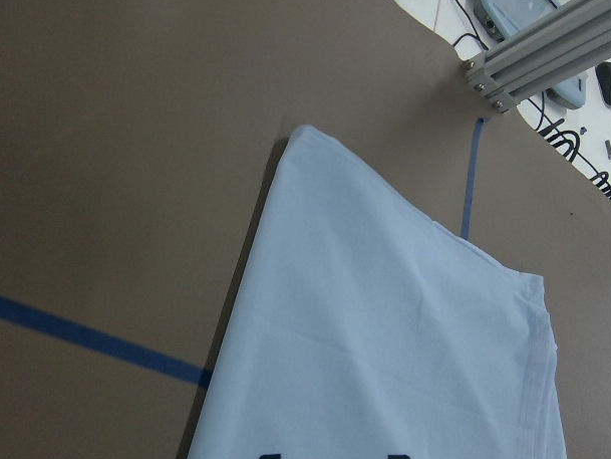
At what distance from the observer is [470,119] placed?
0.492m

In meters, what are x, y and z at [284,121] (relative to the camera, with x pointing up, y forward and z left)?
(0.080, 0.347, 0.016)

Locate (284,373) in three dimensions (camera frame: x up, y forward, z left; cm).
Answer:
(-9.1, 29.5, 1.3)

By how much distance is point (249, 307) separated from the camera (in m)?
0.292

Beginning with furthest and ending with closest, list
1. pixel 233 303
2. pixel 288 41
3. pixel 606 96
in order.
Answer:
pixel 606 96, pixel 288 41, pixel 233 303

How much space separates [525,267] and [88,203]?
41.9 centimetres

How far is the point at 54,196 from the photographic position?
9.61 inches

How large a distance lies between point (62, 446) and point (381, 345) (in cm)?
21.4

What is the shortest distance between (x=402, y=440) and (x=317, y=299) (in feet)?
0.397

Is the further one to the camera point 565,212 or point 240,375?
point 565,212

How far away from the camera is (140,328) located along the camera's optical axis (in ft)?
0.828

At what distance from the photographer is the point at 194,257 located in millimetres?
280

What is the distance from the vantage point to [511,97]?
19.67 inches

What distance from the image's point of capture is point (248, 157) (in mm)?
320

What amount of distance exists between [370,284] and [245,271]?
10.6 centimetres

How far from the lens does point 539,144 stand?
0.568 metres

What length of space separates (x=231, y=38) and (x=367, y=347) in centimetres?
24.4

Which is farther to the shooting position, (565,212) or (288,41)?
(565,212)

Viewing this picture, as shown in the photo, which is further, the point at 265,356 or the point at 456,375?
the point at 456,375

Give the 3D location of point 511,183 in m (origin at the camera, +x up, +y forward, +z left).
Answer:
(0.050, 0.509, -0.224)

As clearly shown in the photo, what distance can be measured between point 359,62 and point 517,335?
294 millimetres

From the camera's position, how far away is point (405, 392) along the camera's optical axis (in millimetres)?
349

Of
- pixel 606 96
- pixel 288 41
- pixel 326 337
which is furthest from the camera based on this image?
pixel 606 96
